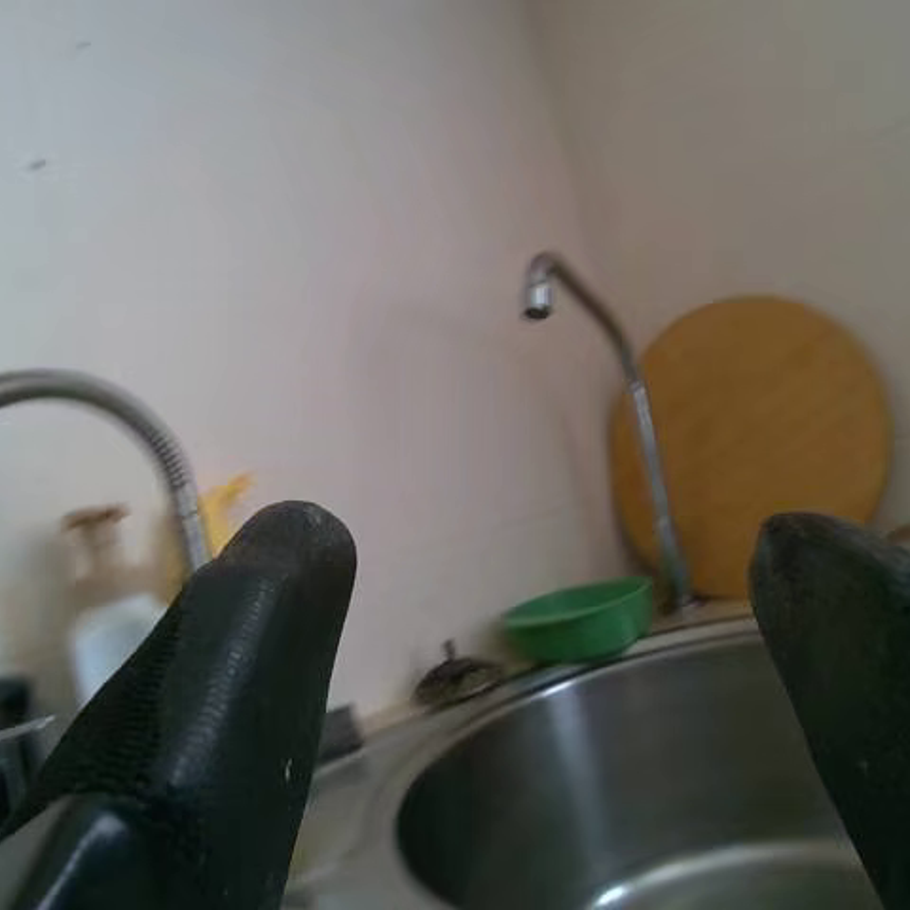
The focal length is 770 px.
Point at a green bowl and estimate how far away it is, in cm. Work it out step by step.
Location: (590, 620)
Edge pixels: (509, 637), (651, 611)
Size in the image = √((651 - 509)² + (637 - 611)²) = 144 px
Real size ≈ 12.7 cm
Distance = focal length × real size / size in the image = 770 × 12.7 / 144 = 67.9 cm
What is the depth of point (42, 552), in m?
0.48
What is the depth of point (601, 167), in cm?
89.3
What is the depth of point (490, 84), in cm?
86.4
